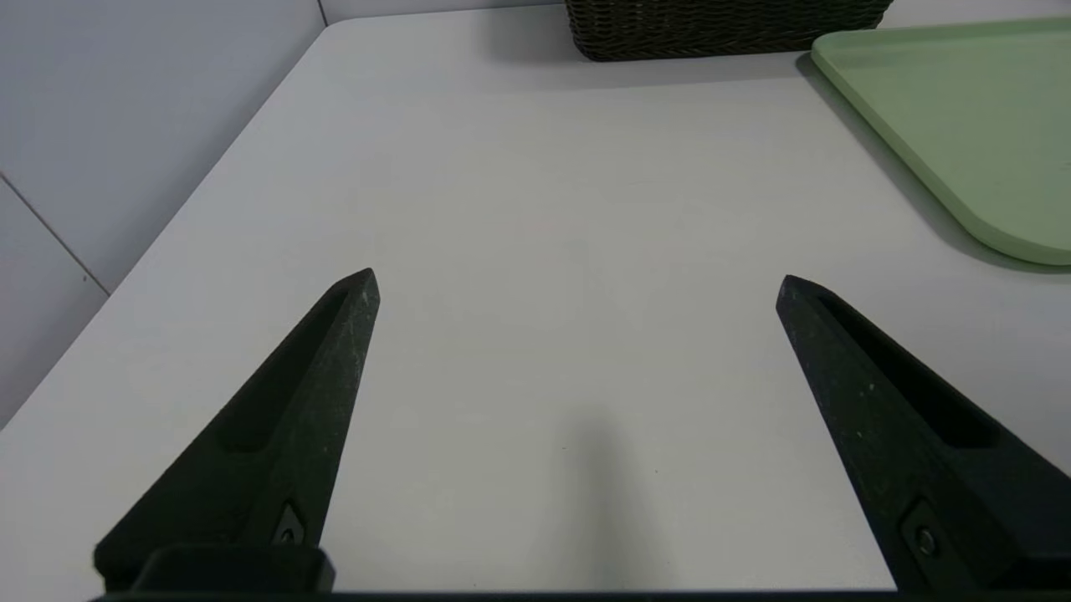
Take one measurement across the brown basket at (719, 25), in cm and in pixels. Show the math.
Physical size ≈ 21.5 cm
Edges: (571, 30), (847, 30)
Size in the image = 847 - 571 = 276 px
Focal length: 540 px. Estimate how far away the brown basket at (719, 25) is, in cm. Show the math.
Distance from the camera = focal length · physical size / size in the image = 540 · 21.5 / 276 = 42.1 cm
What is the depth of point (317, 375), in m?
0.088
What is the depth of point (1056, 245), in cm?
23.4
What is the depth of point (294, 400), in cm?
8.2
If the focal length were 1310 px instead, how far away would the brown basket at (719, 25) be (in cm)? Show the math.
Distance from the camera = focal length · physical size / size in the image = 1310 · 21.5 / 276 = 102.0 cm
